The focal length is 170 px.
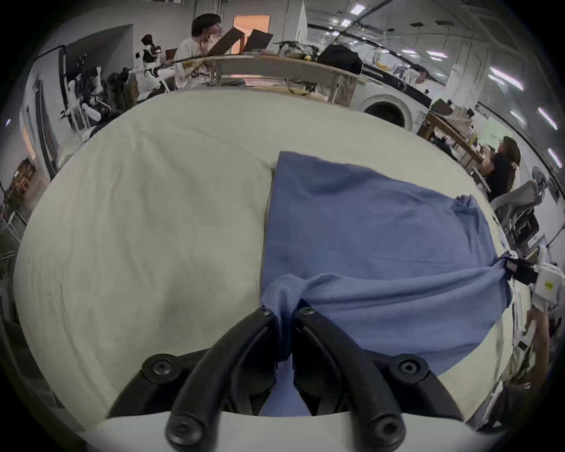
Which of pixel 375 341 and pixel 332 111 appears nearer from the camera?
pixel 375 341

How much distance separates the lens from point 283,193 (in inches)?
7.14

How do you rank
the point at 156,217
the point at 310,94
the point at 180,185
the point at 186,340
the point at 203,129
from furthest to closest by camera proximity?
1. the point at 310,94
2. the point at 203,129
3. the point at 180,185
4. the point at 156,217
5. the point at 186,340

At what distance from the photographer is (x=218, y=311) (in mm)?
115

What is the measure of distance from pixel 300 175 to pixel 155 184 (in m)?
0.191

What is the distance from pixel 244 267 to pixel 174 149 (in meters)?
0.232

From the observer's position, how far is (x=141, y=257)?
0.409ft

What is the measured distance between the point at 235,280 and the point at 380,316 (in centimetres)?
13.3

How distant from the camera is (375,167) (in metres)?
0.271

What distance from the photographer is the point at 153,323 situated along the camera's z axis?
0.316 feet

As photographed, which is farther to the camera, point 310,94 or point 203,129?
point 310,94

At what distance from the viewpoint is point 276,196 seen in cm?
17.8

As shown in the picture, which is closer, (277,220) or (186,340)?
(186,340)

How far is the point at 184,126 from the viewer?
273 mm

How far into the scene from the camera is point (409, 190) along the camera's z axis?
9.07 inches

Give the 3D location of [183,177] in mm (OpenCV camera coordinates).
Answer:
(-129, -64, 187)

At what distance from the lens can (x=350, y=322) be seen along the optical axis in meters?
0.117

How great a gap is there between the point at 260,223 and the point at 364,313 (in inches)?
5.06

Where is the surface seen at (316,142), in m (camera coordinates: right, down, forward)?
(0.063, -0.157, 0.285)

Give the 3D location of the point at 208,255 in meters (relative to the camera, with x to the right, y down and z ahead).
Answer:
(-0.067, 0.026, 0.139)

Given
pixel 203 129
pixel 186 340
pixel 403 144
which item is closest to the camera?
pixel 186 340

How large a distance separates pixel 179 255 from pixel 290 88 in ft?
5.089

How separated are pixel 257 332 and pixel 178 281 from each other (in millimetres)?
93
